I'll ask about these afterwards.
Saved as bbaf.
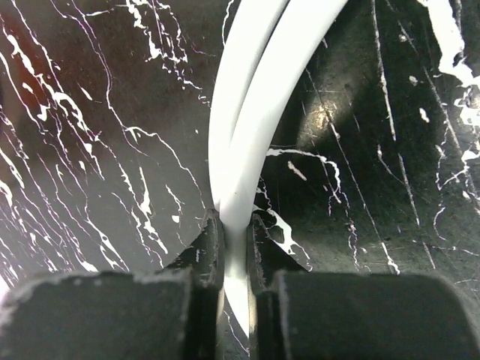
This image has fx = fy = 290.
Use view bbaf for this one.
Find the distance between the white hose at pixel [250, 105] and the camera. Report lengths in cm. Looks like 10.4cm.
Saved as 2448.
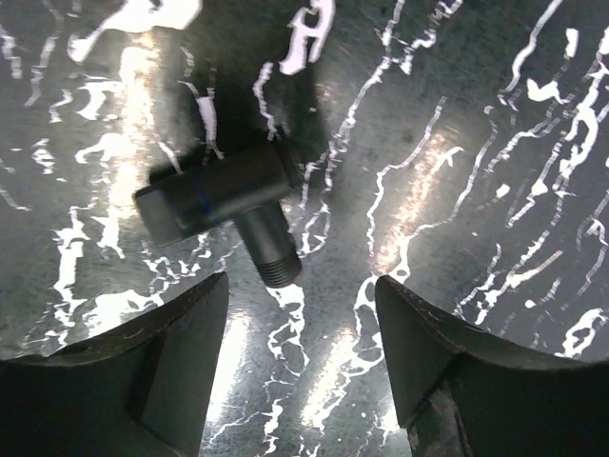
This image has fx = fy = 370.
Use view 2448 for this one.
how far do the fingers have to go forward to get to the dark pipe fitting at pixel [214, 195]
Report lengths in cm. Roughly 1.7cm.
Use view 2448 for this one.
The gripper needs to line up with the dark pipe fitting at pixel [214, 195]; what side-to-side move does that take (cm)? About 3.2cm to the left, I think.
